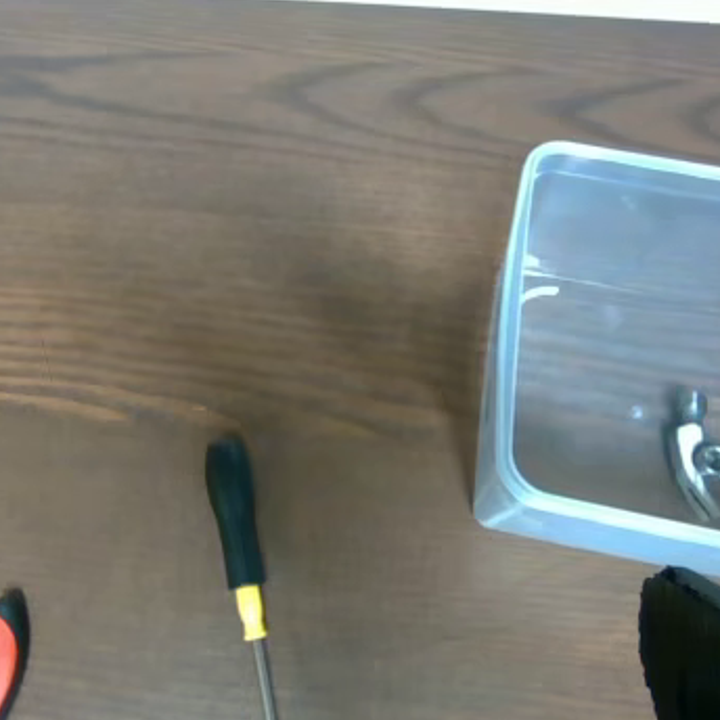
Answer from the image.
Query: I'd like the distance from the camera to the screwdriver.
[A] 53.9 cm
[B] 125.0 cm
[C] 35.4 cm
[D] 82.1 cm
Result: C
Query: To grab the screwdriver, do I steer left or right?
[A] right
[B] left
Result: B
